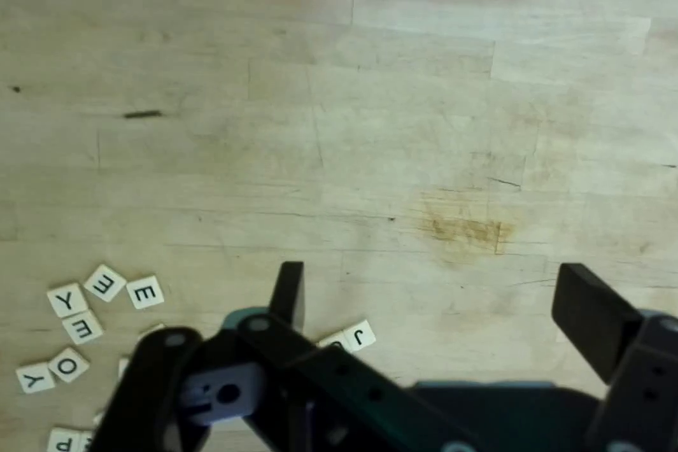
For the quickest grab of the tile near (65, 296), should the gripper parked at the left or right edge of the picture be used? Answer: Left
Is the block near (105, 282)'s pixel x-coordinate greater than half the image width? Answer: No
